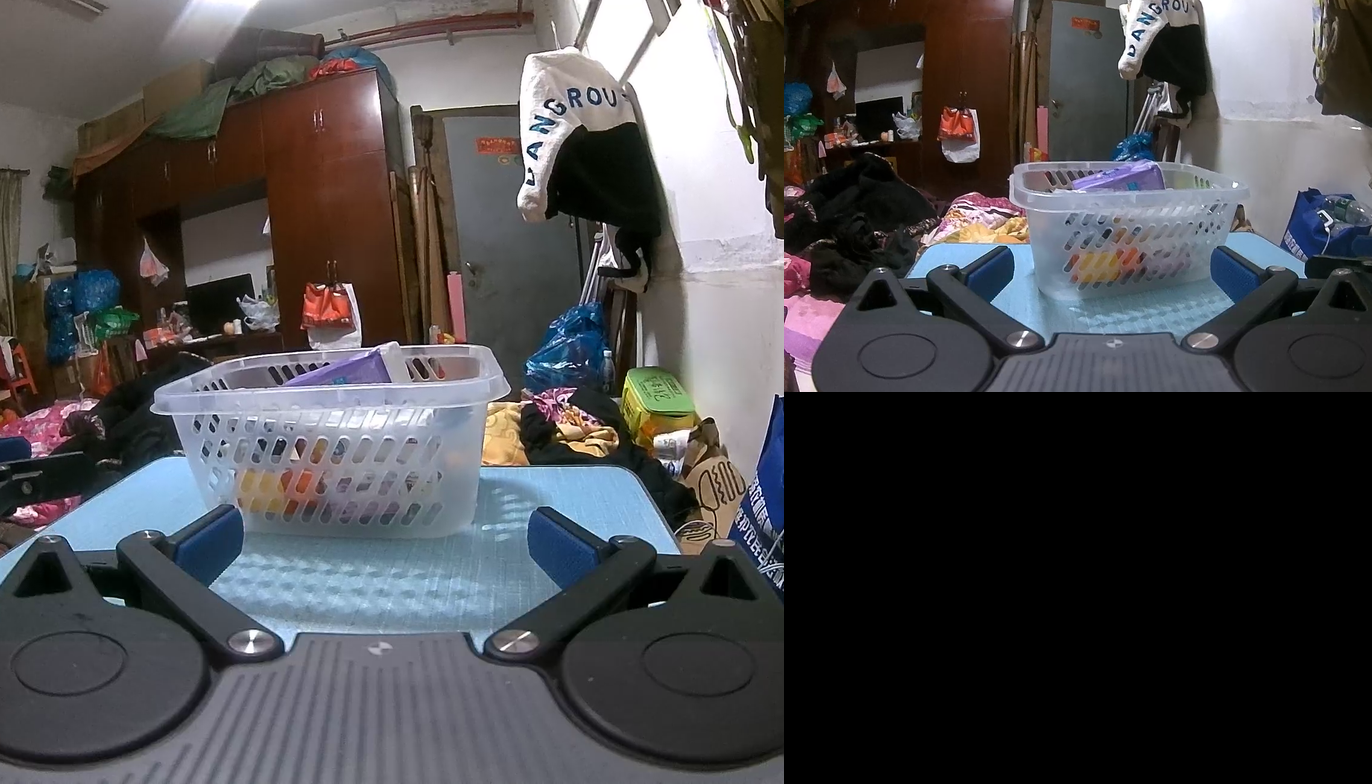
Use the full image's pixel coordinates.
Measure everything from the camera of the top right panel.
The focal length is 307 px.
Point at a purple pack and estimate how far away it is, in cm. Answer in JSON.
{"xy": [1120, 176], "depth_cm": 40.5}
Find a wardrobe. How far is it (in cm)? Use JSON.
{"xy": [956, 65], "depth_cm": 213.8}
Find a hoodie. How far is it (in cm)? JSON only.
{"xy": [1161, 27], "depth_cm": 125.3}
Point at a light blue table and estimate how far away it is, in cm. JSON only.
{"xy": [1136, 311], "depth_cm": 31.2}
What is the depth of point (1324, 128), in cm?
77.9
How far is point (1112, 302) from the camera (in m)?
0.33
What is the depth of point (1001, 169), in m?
2.41
